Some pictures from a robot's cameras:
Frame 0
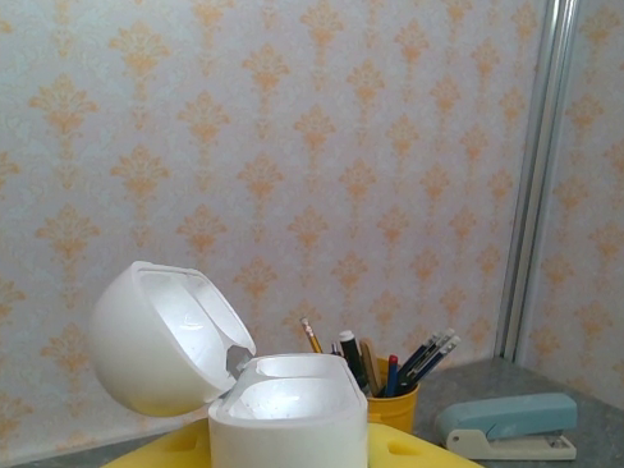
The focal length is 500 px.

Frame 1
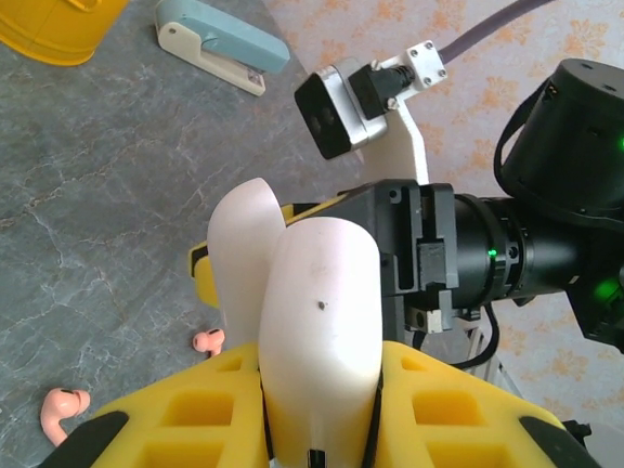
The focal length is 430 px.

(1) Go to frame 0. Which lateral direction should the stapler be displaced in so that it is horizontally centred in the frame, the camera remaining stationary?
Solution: Left.
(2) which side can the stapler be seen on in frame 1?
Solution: Left.
